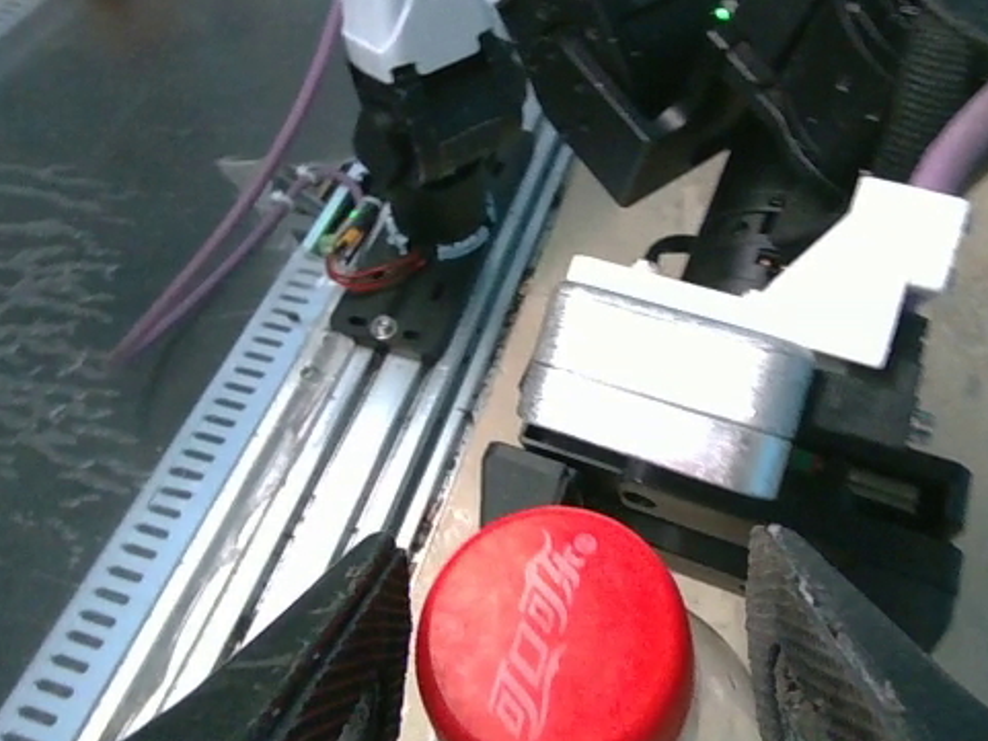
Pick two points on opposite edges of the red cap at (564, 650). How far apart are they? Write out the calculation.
Physical span ≈ 2.9 cm
Endpoints: (418, 650), (693, 650)
Apparent span = 693 - 418 = 275 px
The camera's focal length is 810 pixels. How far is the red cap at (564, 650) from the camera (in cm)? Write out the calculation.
Distance = focal length · physical span / apparent span = 810 · 2.9 / 275 = 8.5 cm
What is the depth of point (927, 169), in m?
0.127
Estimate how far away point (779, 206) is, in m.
0.207
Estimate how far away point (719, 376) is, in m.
0.116
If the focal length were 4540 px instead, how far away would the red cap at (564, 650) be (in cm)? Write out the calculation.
Distance = focal length · physical span / apparent span = 4540 · 2.9 / 275 = 47.9 cm
